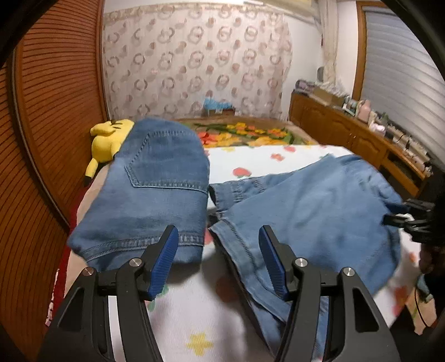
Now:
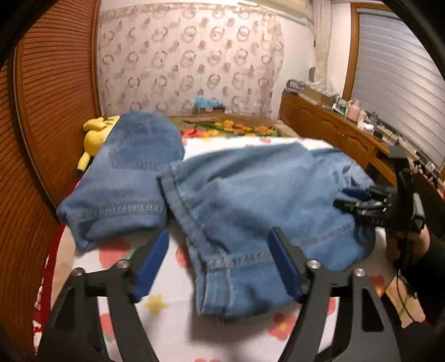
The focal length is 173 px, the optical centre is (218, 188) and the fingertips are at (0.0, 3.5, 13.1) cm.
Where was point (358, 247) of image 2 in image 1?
[391, 264]
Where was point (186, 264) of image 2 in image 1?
[230, 298]
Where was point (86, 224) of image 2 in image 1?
[106, 257]
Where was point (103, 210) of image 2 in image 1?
[126, 242]
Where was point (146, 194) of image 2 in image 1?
[179, 222]
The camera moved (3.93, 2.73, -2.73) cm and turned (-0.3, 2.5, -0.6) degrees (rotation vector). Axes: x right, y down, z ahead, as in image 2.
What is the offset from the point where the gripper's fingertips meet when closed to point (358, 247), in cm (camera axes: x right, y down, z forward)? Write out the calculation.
In image 1: (391, 264)
Lens distortion: too large to triangulate
Depth by eye ≈ 17.8 cm
Right of the camera ≈ 20.4 cm
Down from the camera ≈ 8.6 cm
From the fingertips = (right, down, depth) - fingertips = (20.4, 8.6, 17.8) - (0.0, 3.5, 13.1) = (20.4, 5.1, 4.7) cm
If I closed now, would that point be between the fingertips? no
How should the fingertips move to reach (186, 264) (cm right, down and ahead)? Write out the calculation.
In image 1: (230, 298)
Lens distortion: too large to triangulate
Depth by eye ≈ 18.3 cm
Right of the camera ≈ -3.6 cm
Down from the camera ≈ 8.8 cm
From the fingertips = (right, down, depth) - fingertips = (-3.6, 8.8, 18.3) - (0.0, 3.5, 13.1) = (-3.6, 5.3, 5.2) cm
If I closed now, would that point be between the fingertips? no
